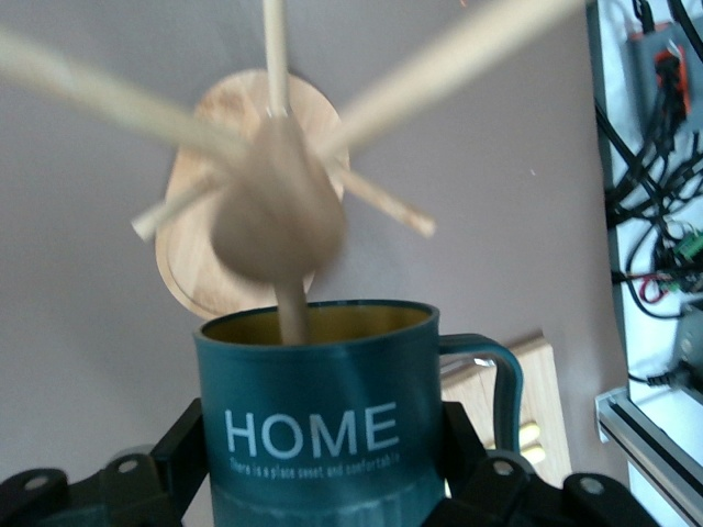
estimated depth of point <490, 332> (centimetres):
45.7
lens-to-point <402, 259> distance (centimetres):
40.5
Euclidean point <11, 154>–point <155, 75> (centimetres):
12.4
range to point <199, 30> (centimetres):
30.6
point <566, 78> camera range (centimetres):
36.5
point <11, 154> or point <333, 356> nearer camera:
point <333, 356>
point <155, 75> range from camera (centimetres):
31.2
